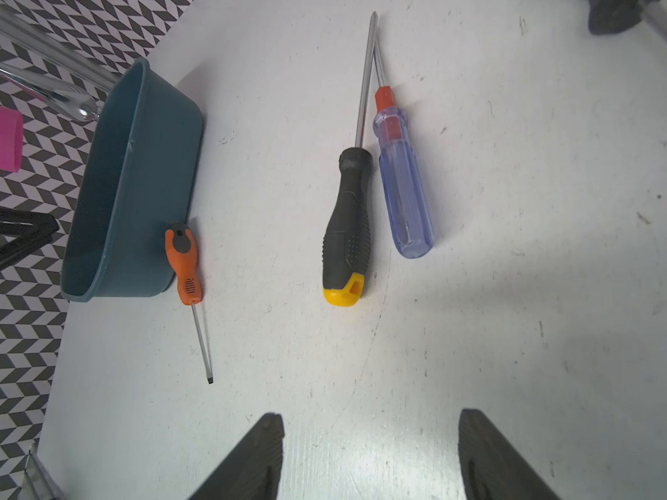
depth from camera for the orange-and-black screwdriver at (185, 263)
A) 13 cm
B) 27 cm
B)

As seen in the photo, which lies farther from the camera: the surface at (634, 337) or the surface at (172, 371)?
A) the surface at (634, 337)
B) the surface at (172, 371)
B)

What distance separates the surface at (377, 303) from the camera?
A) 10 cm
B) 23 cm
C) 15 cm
C)

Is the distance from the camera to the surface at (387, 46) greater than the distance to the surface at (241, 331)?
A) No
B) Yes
A)

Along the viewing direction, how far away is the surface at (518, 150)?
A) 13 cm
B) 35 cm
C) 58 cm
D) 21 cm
A)

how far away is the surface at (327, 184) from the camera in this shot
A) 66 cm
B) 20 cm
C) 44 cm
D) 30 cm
B)

